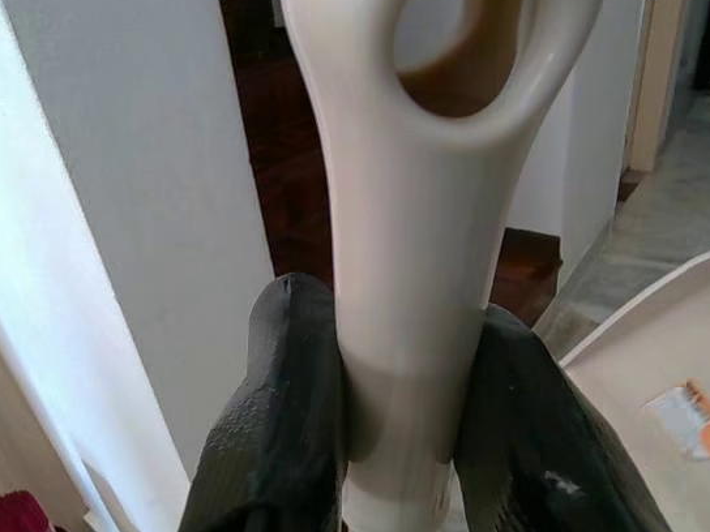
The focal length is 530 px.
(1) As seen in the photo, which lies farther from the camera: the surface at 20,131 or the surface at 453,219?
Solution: surface at 20,131
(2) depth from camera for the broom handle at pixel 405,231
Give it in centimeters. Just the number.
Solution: 6.1
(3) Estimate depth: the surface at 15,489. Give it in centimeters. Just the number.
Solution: 82.6
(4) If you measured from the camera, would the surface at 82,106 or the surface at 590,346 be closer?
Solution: surface at 82,106
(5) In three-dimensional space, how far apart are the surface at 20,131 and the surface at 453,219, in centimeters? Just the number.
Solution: 41.7
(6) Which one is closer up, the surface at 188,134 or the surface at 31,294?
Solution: surface at 188,134
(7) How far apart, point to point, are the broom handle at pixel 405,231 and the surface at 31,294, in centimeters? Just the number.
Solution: 62.1
